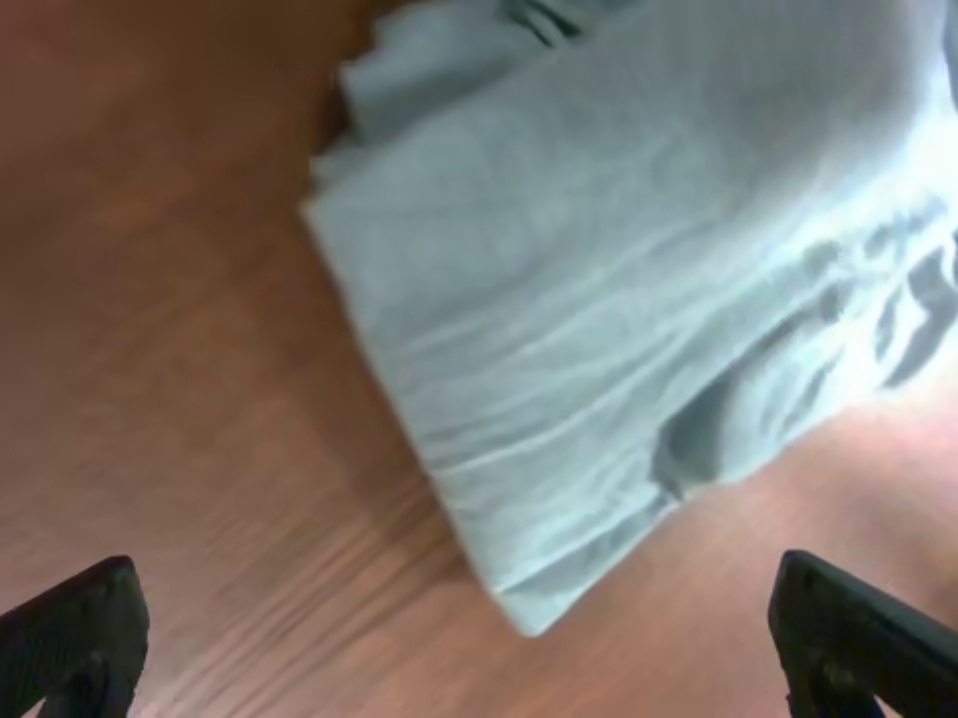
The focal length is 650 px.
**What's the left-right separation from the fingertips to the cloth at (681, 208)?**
4.9 cm right to line up with the cloth.

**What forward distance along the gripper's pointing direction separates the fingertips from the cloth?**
7.2 cm forward.

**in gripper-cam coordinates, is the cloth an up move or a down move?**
The gripper should go up.

